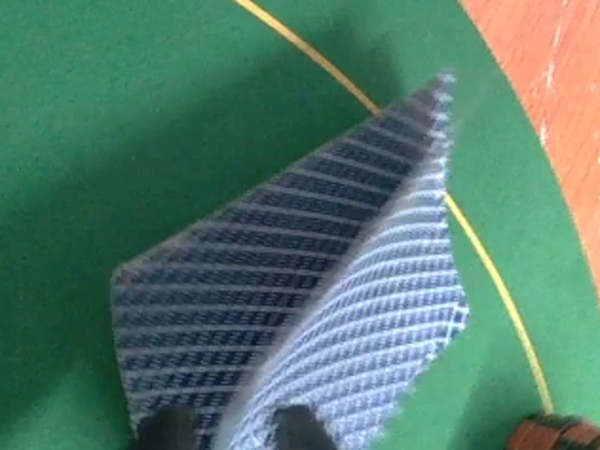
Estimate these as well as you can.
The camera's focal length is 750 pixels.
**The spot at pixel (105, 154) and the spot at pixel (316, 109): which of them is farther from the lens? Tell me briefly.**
The farther one is the spot at pixel (316, 109).

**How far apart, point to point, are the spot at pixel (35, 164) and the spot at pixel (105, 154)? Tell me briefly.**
Straight line: 1.1 cm.

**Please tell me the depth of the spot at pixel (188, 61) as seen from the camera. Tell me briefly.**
11.8 cm or so.

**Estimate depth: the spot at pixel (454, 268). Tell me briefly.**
17.2 cm or so.

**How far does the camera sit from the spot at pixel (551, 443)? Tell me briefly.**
18.6 cm, roughly.

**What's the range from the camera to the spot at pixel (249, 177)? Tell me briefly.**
It's 12.8 cm away.

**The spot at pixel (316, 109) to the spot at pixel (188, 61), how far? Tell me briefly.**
Straight line: 3.0 cm.

